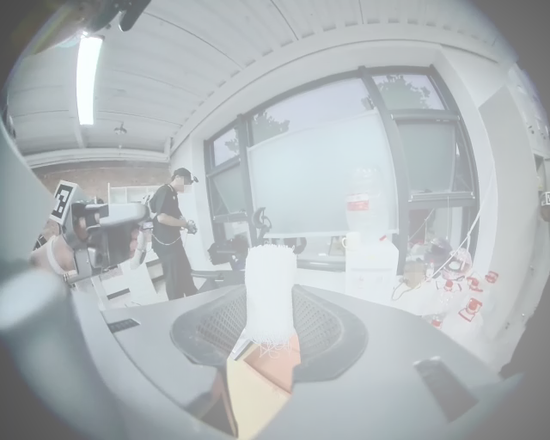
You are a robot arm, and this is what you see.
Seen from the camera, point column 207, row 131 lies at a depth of 1.78 meters.
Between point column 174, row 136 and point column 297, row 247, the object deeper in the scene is point column 174, row 136.
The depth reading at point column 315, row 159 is 1.26 meters.
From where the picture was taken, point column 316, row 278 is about 1.27 meters away.
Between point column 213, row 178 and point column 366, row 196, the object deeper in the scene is point column 213, row 178.
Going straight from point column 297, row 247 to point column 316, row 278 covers 0.47 meters.
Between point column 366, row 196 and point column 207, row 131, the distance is 2.40 meters.
